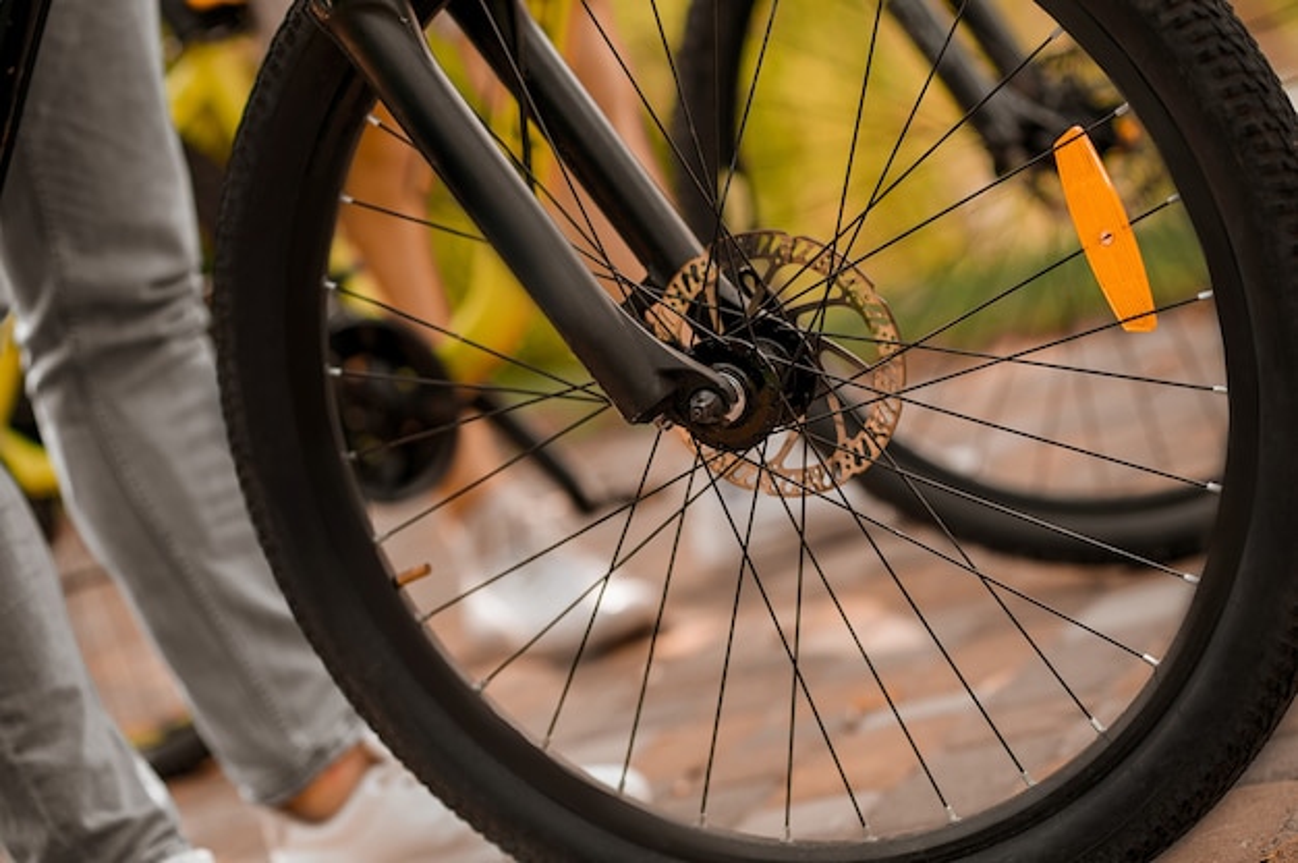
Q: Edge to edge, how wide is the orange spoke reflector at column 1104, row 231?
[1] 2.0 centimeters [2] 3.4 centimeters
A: 2
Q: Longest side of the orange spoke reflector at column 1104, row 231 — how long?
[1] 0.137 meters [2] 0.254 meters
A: 1
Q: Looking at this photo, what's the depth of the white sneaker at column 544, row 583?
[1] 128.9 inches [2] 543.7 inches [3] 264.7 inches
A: 1
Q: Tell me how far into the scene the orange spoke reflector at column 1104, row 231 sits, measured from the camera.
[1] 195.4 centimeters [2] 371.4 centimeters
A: 1
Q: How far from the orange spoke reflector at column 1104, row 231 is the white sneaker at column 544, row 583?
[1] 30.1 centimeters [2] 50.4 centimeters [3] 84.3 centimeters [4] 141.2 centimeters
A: 4
